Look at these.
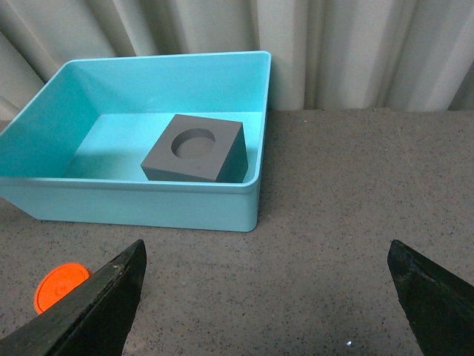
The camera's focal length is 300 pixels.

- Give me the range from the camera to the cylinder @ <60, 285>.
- Approx. 9.5 in.
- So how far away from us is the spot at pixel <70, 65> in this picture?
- Approx. 17.7 in.
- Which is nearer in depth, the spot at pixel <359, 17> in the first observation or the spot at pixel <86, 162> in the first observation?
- The spot at pixel <359, 17> in the first observation.
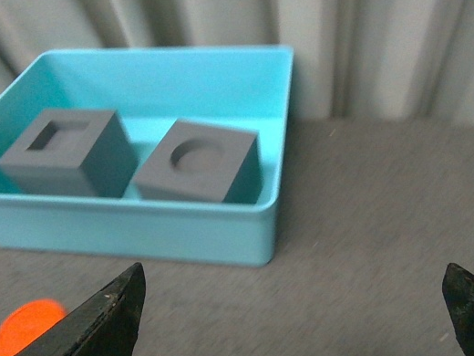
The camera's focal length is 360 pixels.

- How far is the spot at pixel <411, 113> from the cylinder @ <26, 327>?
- Approx. 18.5 in.
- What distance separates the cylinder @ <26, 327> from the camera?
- Approx. 9.7 in.
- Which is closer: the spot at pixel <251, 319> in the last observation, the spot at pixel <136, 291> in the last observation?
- The spot at pixel <136, 291> in the last observation.
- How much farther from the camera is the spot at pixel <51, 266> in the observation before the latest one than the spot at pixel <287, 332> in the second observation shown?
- 1.8 in.
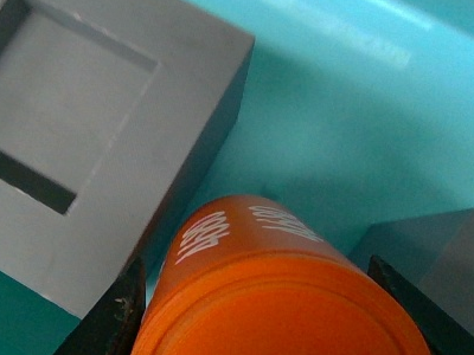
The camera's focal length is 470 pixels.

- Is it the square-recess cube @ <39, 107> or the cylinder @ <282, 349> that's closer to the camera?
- The cylinder.
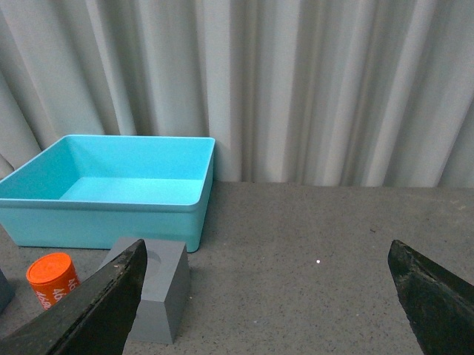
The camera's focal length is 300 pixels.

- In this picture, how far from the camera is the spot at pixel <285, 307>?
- Approx. 15.0 in.
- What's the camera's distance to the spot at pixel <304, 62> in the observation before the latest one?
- Approx. 8.0 in.
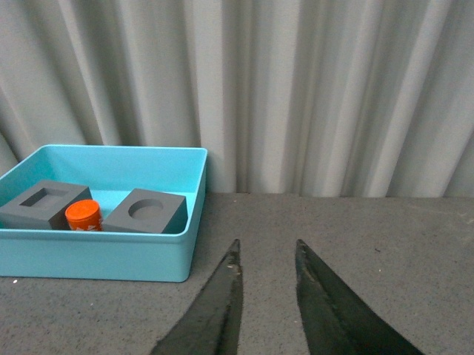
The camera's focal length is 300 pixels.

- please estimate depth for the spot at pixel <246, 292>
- Approx. 16.0 in.
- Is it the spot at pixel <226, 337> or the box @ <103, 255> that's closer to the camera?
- The spot at pixel <226, 337>.
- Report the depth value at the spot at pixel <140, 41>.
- Approx. 18.4 in.
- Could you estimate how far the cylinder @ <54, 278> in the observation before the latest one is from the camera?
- Approx. 12.7 in.
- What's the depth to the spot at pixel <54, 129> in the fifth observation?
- Approx. 21.4 in.
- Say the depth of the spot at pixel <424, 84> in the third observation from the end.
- Approx. 8.1 in.
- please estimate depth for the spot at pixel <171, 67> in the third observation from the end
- Approx. 4.6 in.
